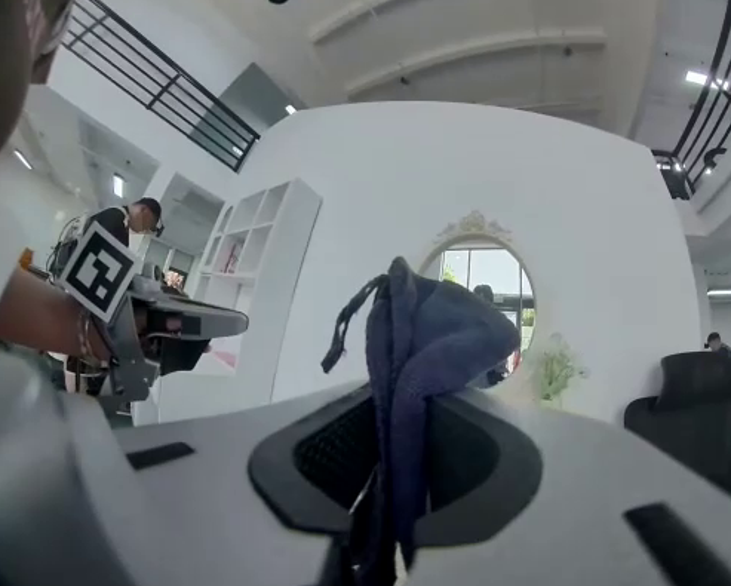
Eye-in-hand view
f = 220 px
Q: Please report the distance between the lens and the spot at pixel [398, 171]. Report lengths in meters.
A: The depth is 1.120 meters.
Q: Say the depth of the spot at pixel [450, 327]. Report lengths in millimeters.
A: I'd say 93 millimeters.
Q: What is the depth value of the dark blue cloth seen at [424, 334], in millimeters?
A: It's roughly 96 millimeters from the lens.
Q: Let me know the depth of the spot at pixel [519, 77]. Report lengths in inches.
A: I'd estimate 101.0 inches.
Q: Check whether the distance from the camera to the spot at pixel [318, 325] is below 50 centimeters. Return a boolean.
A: false
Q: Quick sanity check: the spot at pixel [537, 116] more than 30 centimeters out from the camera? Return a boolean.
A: true
